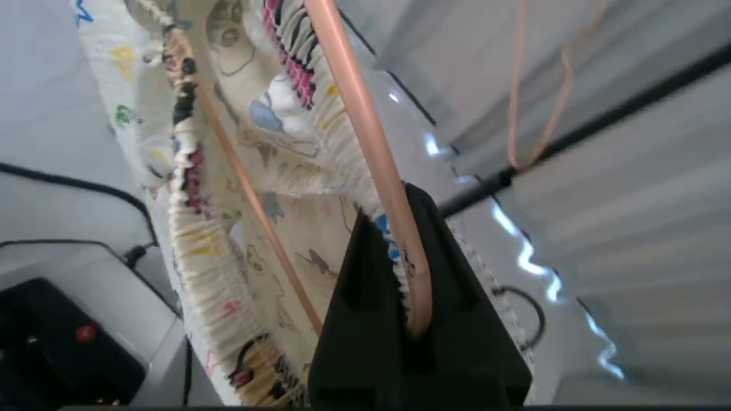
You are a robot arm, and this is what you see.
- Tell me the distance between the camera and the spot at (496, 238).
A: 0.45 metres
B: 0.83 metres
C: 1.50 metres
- C
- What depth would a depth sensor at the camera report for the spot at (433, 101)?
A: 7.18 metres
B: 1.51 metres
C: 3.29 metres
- B
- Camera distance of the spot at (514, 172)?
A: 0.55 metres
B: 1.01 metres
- A
